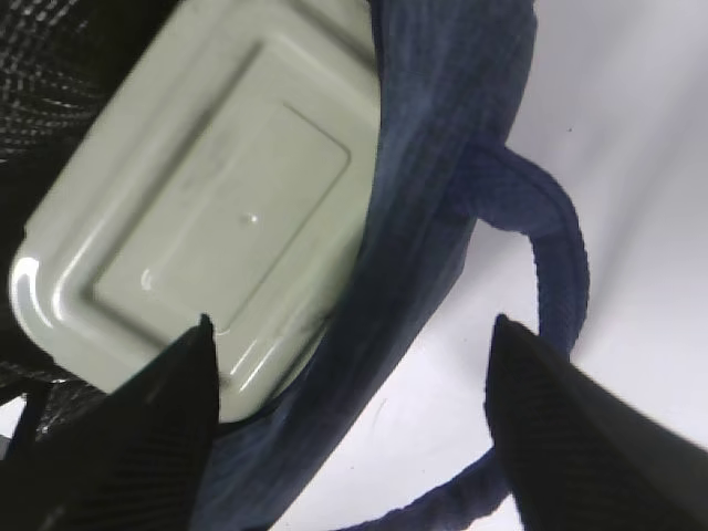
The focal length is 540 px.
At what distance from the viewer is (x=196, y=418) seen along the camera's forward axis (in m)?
0.105

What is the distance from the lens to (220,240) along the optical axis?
15.9 centimetres

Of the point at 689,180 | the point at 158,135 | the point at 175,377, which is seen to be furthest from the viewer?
the point at 689,180

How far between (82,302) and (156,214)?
3.3 centimetres

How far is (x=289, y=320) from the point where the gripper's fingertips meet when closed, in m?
0.045

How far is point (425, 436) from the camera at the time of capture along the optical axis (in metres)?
0.264

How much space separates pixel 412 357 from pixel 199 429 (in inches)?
6.67

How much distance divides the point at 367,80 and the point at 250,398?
100 mm

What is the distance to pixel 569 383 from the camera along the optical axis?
91mm

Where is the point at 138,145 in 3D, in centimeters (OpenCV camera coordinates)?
(-6.1, -2.8, 15.4)

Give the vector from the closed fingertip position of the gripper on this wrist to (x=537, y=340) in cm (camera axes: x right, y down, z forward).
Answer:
(3.6, -0.7, -1.5)

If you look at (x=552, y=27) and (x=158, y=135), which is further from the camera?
(x=552, y=27)

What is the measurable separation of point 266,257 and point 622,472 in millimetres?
112

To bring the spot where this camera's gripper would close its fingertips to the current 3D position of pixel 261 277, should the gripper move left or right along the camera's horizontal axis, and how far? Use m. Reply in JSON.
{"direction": "left", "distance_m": 0.027}

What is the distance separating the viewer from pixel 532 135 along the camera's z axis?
245mm

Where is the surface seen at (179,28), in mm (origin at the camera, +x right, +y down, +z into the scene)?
(-49, -61, 152)

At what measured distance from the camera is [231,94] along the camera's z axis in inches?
6.13

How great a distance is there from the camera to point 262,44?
0.155m

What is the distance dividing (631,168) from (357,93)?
0.138m

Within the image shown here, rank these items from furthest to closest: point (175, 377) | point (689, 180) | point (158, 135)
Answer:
1. point (689, 180)
2. point (158, 135)
3. point (175, 377)

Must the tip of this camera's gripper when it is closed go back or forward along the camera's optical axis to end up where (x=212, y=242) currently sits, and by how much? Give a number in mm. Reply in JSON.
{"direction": "forward", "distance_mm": 38}

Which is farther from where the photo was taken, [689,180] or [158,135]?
[689,180]

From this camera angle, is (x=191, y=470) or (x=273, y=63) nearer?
(x=191, y=470)

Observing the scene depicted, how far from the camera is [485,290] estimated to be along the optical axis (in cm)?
25.3

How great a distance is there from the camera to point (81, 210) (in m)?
0.154

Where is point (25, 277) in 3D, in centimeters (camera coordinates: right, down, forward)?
(-9.3, 0.9, 15.4)

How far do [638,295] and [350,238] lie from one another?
0.142m
